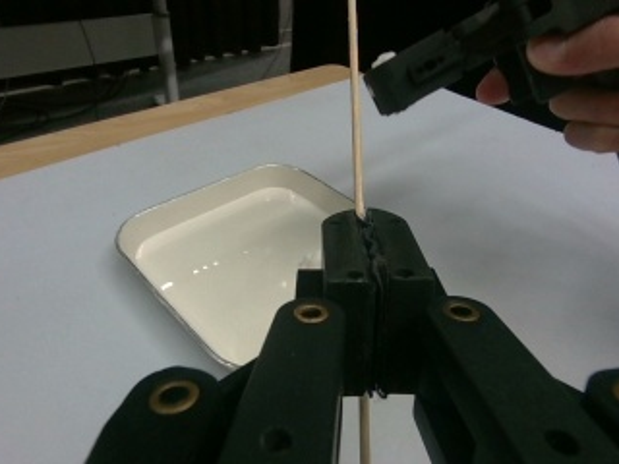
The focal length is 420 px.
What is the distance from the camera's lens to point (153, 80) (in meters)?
2.128

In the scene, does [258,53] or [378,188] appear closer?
[378,188]

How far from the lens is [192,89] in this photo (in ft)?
6.865

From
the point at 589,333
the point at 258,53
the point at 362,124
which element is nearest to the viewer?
the point at 589,333

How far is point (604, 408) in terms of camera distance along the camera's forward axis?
54mm

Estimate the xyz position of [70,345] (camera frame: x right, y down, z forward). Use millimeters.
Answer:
(-125, 59, 222)

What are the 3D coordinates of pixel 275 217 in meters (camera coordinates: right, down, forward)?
(-0.025, -0.011, 0.316)

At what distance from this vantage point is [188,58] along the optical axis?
2.239 metres

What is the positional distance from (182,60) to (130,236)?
2.216 meters

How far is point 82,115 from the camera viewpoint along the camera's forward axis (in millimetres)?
1776

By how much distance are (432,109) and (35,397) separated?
1.551ft

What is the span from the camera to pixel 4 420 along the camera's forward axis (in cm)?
19.0

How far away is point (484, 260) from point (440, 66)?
0.159 metres

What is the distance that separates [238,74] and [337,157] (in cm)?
209.6

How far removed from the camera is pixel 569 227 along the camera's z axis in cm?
33.6

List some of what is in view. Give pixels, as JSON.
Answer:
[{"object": "thin wooden skewer", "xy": [354, 107]}]

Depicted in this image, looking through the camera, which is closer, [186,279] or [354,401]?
[354,401]

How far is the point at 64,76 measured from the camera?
6.244 ft
